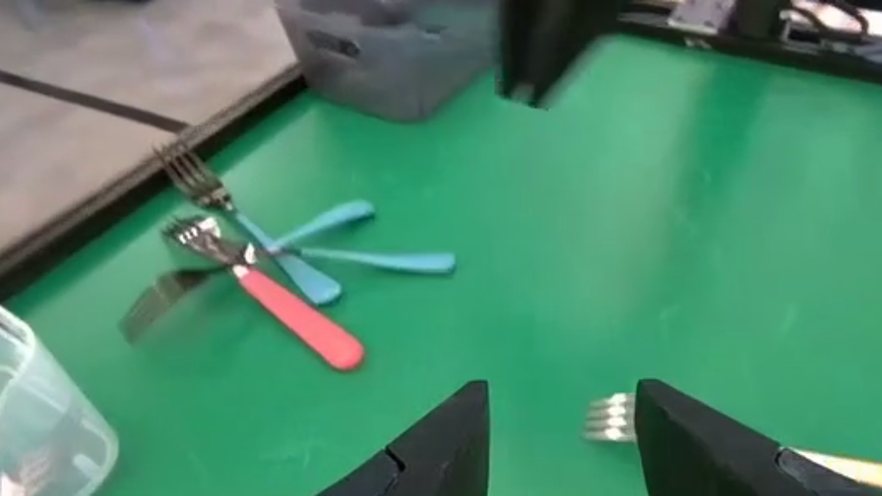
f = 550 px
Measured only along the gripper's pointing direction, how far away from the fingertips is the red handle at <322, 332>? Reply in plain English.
Along the gripper's pointing direction, the red handle at <322, 332> lies ahead of the fingertips by 19.3 cm.
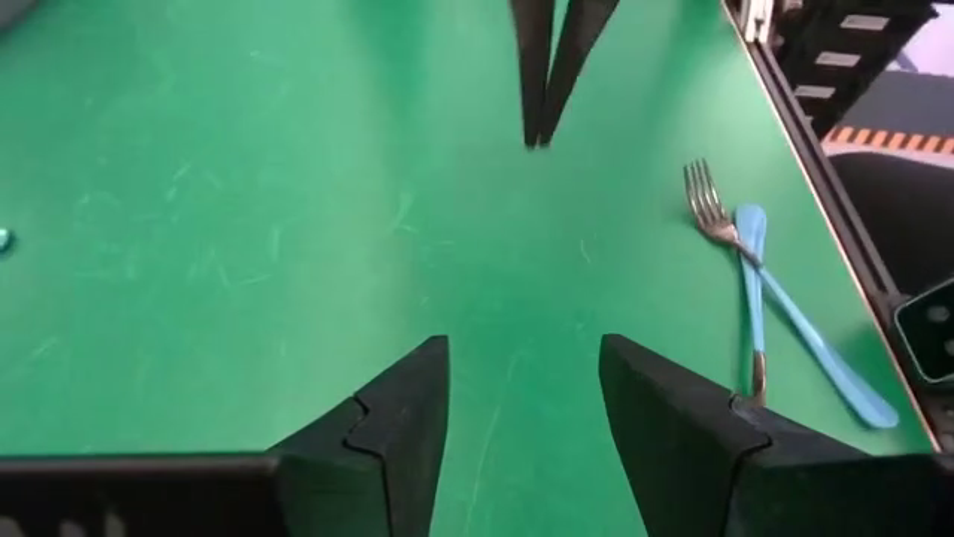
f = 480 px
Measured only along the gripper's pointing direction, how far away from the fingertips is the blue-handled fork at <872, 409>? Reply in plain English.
Along the gripper's pointing direction, the blue-handled fork at <872, 409> lies ahead of the fingertips by 10.1 cm.
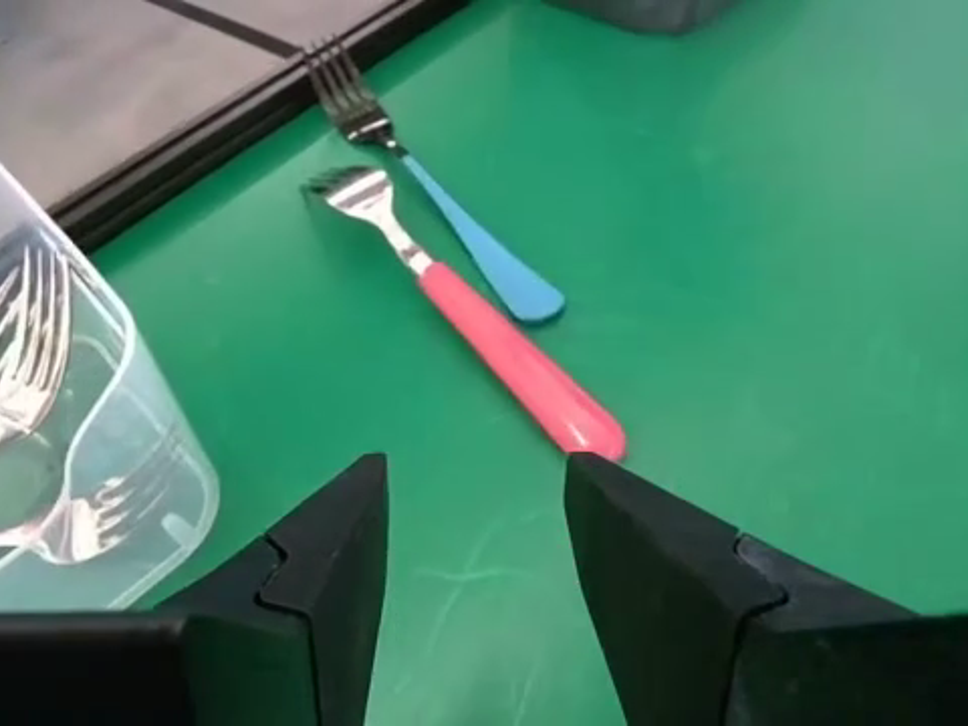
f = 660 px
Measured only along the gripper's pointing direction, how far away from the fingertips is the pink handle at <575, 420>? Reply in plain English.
Along the gripper's pointing direction, the pink handle at <575, 420> lies ahead of the fingertips by 9.3 cm.
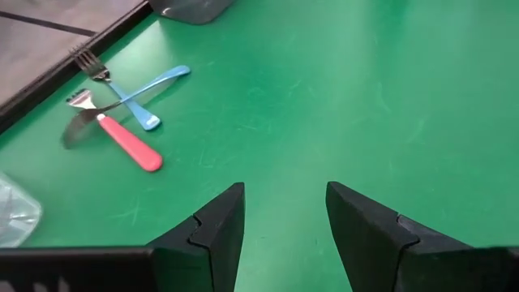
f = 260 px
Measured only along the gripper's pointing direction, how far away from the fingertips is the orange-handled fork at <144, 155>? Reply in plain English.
Along the gripper's pointing direction, the orange-handled fork at <144, 155> lies ahead of the fingertips by 14.8 cm.
